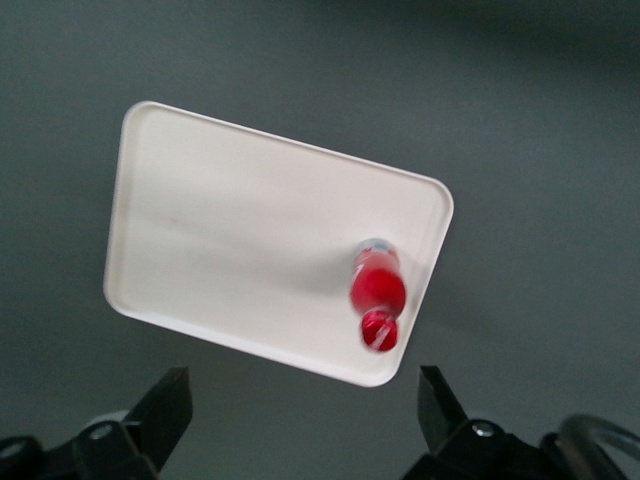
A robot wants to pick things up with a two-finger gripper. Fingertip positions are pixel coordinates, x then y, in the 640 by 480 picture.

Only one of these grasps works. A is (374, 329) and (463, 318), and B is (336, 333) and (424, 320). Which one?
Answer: B

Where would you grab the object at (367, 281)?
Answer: [[345, 311], [409, 304]]

